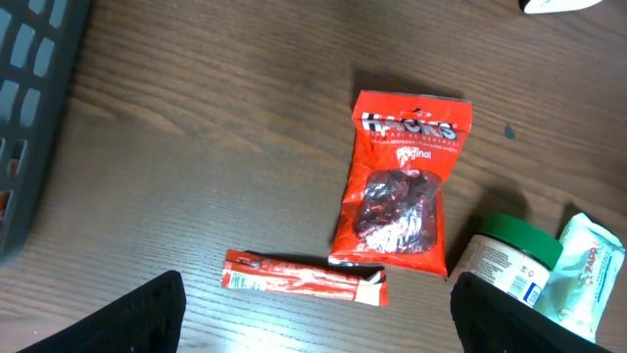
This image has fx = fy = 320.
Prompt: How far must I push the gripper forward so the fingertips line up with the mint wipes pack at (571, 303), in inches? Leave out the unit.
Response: 5.6

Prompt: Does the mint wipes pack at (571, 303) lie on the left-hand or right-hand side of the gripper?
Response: right

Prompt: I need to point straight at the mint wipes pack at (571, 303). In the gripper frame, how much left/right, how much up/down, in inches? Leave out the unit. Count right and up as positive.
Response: (9.5, -6.5)

